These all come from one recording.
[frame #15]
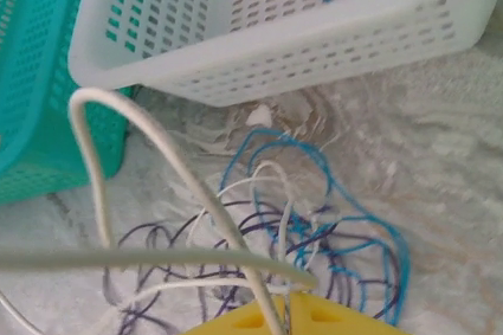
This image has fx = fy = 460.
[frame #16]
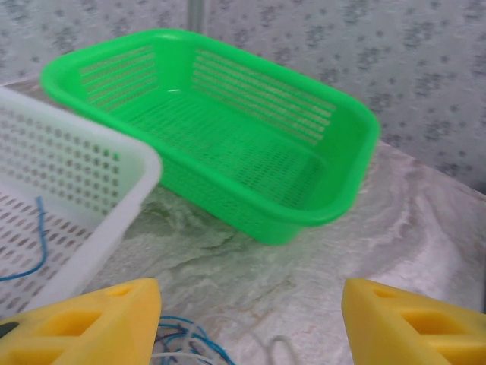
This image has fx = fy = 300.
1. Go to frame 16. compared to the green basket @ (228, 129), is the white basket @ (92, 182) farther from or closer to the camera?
closer
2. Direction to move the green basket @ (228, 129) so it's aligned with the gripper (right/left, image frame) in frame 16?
right
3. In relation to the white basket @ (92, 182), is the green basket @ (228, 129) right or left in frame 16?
right
